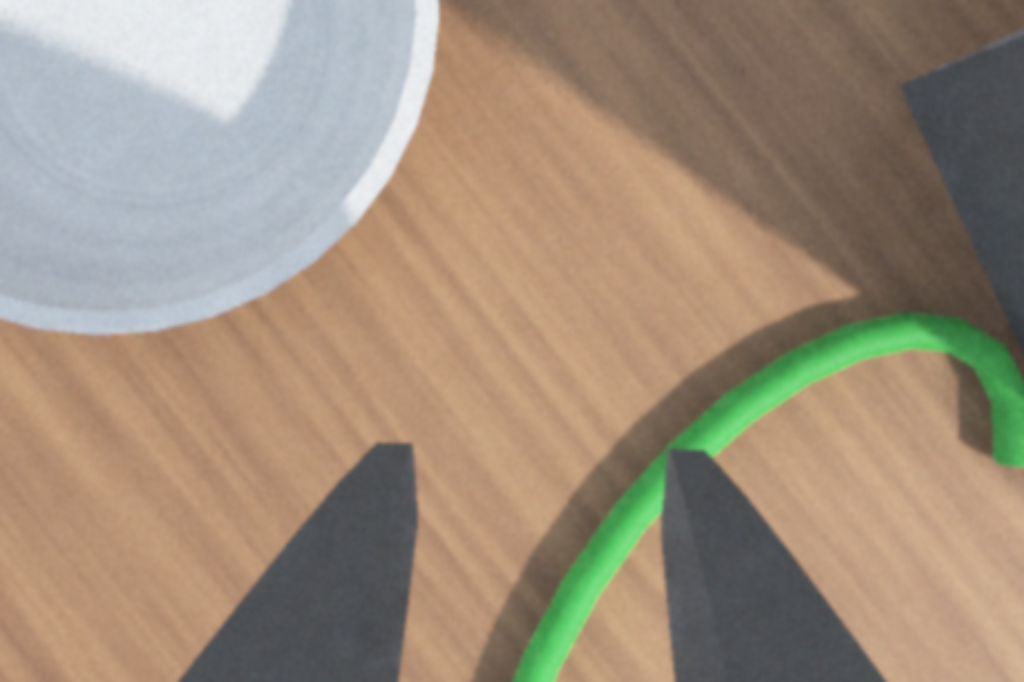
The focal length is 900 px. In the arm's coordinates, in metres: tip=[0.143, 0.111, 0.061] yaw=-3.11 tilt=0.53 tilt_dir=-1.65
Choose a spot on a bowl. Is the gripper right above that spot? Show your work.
Bowl: at (110, 7)
Going straight down, the gripper lands at: (519, 400)
Gap right in the image ≈ -0.065 m
Gap up in the image ≈ 0.060 m
Image right, in the arm's axes = (cos(yaw), sin(yaw)) = (cos(-3.11), sin(-3.11)) = (-1.000, -0.032)
Image up, in the arm's axes = (-sin(yaw), cos(yaw)) = (0.032, -1.000)
Move = gap right × image right + gap up × image up = -0.065 × (-1.000, -0.032) + 0.060 × (0.032, -1.000) = (0.067, -0.058) m
Goal = tip + move = (0.143, 0.111) + (0.067, -0.058) = (0.210, 0.053) m
Length of the move = √(0.067² + (-0.058)²) = 0.089 m
Lined up (within 0.02 m)? 0.089 ≥ 0.02, so no
